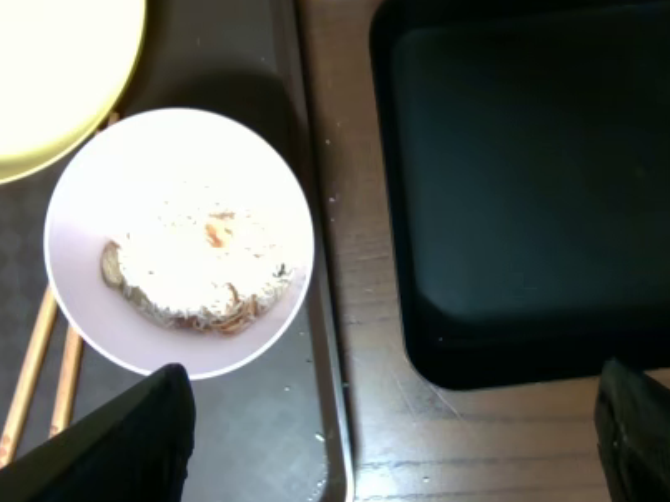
Describe the move, relative to the hand, that would put the fingertips at the black tray at [649, 113]. Answer in m. Right 0.137 m, up 0.001 m, forward 0.206 m.
